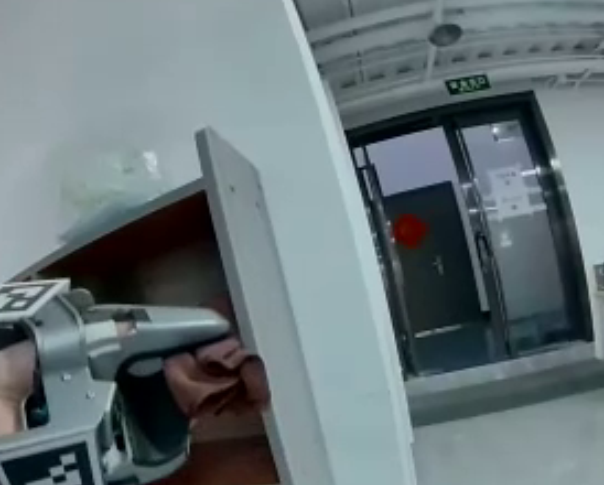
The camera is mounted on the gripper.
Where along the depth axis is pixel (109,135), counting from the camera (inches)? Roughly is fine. ~20 in.
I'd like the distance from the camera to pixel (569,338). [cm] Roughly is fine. ~261 cm.
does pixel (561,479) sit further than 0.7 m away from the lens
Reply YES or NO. YES.
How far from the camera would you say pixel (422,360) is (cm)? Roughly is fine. ~303 cm.
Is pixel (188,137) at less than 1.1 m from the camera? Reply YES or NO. YES.
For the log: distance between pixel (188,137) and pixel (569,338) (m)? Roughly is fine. ~3.58 m.
